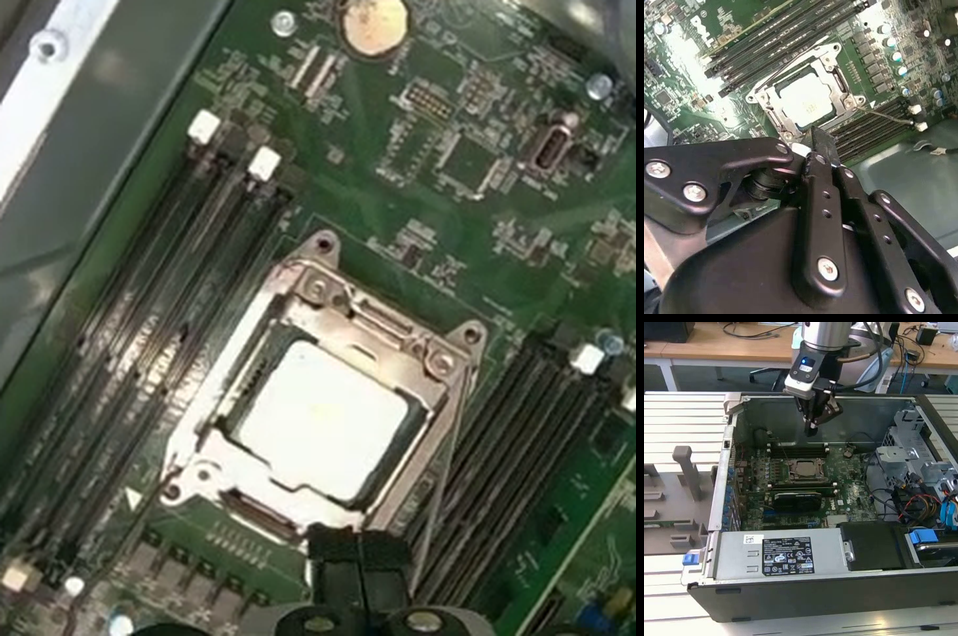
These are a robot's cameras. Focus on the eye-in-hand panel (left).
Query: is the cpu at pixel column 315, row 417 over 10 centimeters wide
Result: no
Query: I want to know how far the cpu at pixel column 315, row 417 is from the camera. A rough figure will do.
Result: 0.27 meters
